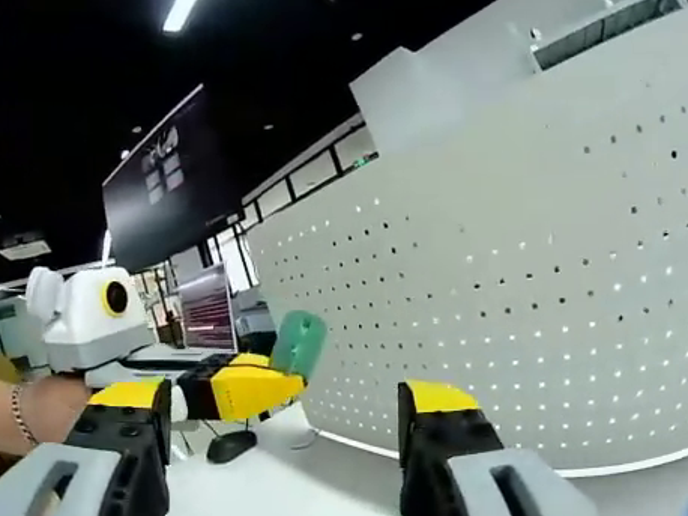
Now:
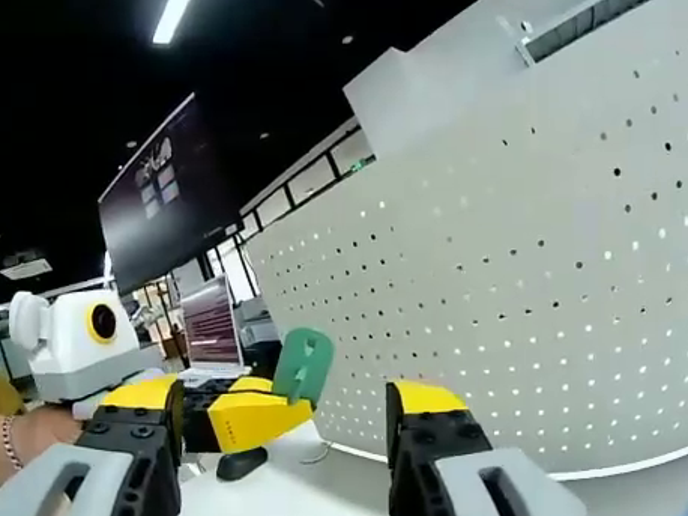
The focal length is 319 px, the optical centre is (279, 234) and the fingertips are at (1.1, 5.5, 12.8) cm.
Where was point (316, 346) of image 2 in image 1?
[311, 327]
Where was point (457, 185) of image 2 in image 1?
[458, 183]
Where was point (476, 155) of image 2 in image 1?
[480, 154]
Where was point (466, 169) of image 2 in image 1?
[469, 167]
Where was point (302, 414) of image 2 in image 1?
[295, 388]
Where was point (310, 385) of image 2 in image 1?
[303, 361]
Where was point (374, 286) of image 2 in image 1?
[367, 279]
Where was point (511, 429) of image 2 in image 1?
[511, 423]
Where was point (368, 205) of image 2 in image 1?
[369, 200]
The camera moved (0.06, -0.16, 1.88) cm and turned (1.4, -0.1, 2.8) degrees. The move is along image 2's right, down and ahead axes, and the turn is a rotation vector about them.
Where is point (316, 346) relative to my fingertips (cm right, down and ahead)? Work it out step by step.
Match in image 1: (311, 327)
Lens distortion: too large to triangulate
Depth: about 14.7 cm
Right of the camera: about 1.8 cm
Down from the camera: about 5.5 cm
From the fingertips = (right, down, depth) - fingertips = (1.8, 5.5, 14.7) - (1.1, 5.5, 12.8) = (0.7, 0.0, 1.9) cm
Would the fingertips close on that exact spot? no
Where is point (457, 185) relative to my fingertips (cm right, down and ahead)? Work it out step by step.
Match in image 1: (458, 183)
Lens distortion: too large to triangulate
Depth: about 22.5 cm
Right of the camera: about 14.2 cm
Down from the camera: about -3.9 cm
From the fingertips = (right, down, depth) - fingertips = (14.2, -3.9, 22.5) - (1.1, 5.5, 12.8) = (13.1, -9.4, 9.7) cm
Would the fingertips close on that exact spot? no
